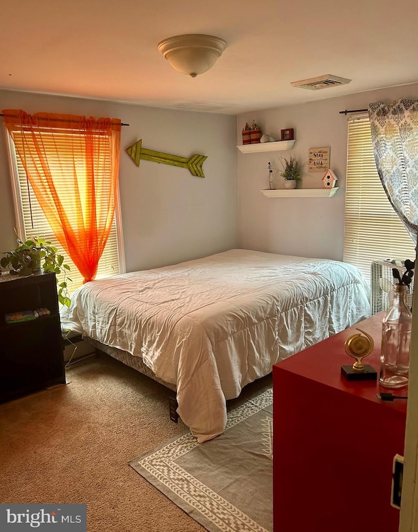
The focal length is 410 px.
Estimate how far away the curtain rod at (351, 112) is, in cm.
365.0
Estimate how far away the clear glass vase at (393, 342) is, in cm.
121.5
